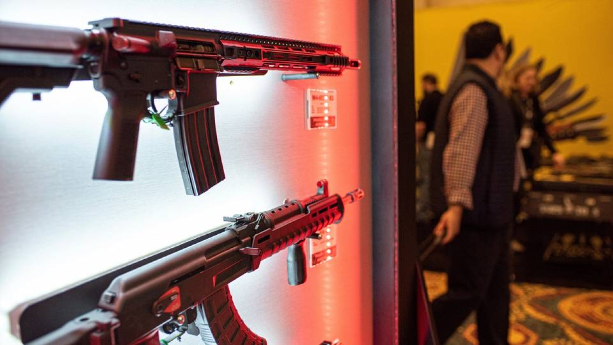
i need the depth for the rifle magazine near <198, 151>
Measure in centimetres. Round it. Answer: Somewhere near 104 cm.
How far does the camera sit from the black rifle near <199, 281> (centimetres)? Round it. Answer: 102 cm, roughly.
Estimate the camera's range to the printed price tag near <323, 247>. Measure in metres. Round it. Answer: It's 1.42 m away.
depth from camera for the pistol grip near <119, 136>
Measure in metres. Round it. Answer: 0.94 m or so.
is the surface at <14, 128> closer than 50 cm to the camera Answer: nope
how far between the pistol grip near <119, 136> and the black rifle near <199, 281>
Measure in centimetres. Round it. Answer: Estimated: 23 cm.
